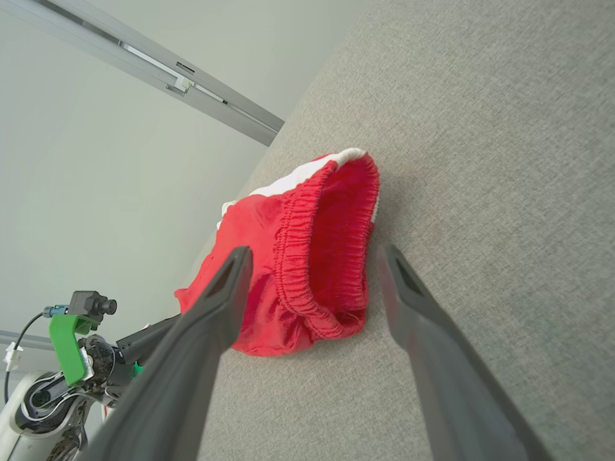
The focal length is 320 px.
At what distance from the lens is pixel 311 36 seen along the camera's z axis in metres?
0.612

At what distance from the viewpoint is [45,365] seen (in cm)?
96.0

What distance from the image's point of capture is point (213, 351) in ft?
0.241

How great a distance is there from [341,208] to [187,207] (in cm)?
70.2

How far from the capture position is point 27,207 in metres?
0.709

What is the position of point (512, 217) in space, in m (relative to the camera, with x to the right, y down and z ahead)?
(0.086, -0.006, 0.133)

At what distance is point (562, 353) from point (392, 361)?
7.4 cm

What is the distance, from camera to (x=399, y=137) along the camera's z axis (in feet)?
0.674

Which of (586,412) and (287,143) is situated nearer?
(586,412)

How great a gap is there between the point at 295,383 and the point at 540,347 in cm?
14.9

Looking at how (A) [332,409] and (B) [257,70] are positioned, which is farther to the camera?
(B) [257,70]

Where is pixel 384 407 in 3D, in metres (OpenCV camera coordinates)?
(0.038, 0.089, 0.158)

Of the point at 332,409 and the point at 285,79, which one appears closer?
the point at 332,409

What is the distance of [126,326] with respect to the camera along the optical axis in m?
1.038

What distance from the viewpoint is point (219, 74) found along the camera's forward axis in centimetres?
62.7

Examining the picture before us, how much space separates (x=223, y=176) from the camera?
30.06 inches

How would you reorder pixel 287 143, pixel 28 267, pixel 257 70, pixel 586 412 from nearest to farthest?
pixel 586 412
pixel 287 143
pixel 257 70
pixel 28 267

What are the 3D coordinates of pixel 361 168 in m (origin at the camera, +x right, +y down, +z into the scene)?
(0.029, -0.034, 0.170)

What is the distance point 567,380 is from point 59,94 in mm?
803

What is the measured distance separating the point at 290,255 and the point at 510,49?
0.151m

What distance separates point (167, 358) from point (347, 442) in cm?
14.5

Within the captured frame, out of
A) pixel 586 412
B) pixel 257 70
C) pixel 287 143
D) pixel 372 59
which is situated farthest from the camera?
pixel 257 70

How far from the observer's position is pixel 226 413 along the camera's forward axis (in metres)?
0.271
